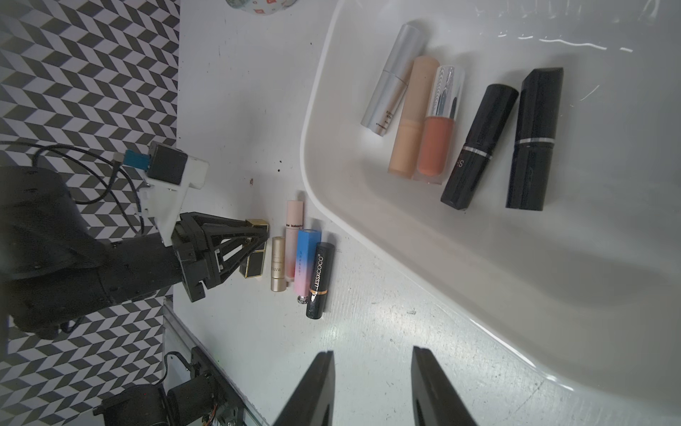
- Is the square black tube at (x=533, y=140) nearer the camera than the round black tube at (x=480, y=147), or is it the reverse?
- The square black tube
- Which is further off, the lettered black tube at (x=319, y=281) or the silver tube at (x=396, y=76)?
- The lettered black tube
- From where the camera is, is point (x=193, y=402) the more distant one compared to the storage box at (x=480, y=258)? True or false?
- True
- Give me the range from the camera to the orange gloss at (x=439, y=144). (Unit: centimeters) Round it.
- 17 centimeters
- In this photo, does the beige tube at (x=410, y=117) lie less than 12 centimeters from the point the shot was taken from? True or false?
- False
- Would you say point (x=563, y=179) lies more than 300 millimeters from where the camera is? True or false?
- False
